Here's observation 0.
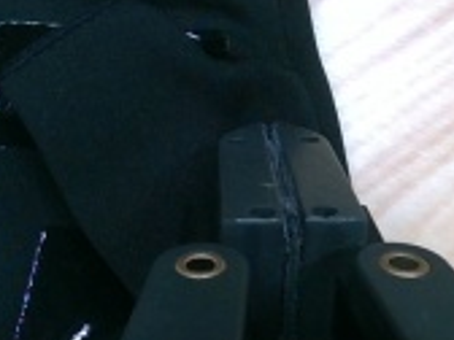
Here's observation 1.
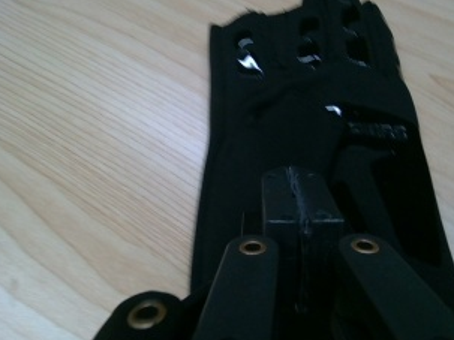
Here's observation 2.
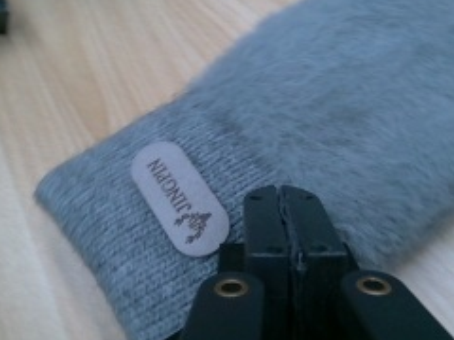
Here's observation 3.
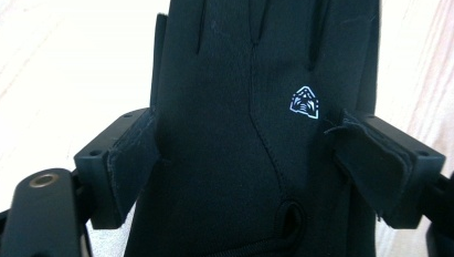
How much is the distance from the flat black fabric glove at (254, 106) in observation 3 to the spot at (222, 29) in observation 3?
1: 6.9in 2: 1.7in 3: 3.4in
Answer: 2: 1.7in
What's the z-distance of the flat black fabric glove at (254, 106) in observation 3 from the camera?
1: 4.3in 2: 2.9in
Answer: 1: 4.3in
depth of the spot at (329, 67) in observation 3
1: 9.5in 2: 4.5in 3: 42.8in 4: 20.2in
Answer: 2: 4.5in
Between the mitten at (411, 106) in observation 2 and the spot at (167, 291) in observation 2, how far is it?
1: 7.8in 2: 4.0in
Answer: 2: 4.0in
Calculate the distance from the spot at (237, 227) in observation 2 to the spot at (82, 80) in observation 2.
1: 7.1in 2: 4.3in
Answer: 2: 4.3in
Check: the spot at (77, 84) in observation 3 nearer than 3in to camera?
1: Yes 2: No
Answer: 2: No
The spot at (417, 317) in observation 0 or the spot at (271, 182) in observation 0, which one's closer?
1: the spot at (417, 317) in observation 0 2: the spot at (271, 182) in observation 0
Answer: 1: the spot at (417, 317) in observation 0
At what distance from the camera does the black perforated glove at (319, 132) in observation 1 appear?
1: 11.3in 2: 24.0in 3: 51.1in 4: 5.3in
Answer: 4: 5.3in
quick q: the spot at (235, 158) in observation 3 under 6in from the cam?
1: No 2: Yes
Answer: 2: Yes
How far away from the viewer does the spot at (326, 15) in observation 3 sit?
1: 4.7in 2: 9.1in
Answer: 1: 4.7in
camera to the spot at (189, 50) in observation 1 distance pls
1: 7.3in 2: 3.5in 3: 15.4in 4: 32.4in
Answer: 1: 7.3in
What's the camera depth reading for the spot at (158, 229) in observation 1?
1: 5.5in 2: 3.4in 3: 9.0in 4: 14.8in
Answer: 1: 5.5in
